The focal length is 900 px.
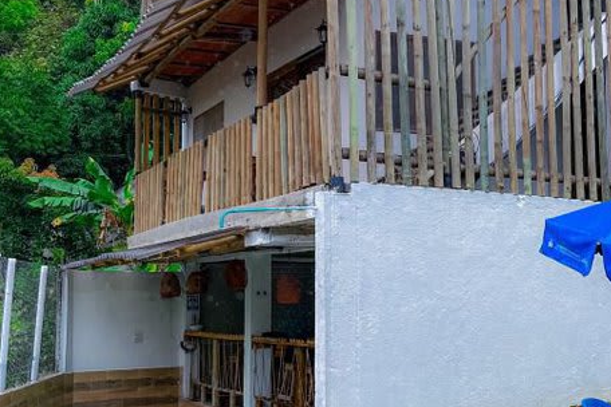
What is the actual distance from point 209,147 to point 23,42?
71.4 feet

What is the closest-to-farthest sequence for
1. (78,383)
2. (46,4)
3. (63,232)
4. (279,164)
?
1. (279,164)
2. (78,383)
3. (63,232)
4. (46,4)

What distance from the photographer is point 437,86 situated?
30.9 feet

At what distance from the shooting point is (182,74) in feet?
54.7

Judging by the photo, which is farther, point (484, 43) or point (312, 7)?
point (312, 7)

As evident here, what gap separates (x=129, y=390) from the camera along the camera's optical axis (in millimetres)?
15205

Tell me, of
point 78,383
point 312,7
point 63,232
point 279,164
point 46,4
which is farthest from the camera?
point 46,4

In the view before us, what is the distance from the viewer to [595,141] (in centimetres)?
1119

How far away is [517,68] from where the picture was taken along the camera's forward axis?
11.0 m

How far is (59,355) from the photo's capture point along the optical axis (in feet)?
47.9

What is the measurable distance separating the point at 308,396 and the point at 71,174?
17.9m

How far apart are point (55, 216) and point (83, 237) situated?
4.44 ft

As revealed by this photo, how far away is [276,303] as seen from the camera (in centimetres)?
1335

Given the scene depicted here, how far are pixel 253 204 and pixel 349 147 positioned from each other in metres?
1.91

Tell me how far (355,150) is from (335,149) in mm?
210

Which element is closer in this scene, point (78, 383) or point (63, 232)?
point (78, 383)

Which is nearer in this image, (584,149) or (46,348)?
(584,149)

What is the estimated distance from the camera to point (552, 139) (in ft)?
34.5

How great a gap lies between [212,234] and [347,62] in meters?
2.48

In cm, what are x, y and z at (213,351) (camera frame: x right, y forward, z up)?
(-146, 1428, -235)

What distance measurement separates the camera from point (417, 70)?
9298 millimetres

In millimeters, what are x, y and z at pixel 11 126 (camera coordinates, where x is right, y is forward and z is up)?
(-7544, 23234, 1975)

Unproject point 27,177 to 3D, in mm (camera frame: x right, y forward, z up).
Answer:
(-6379, 20758, 598)
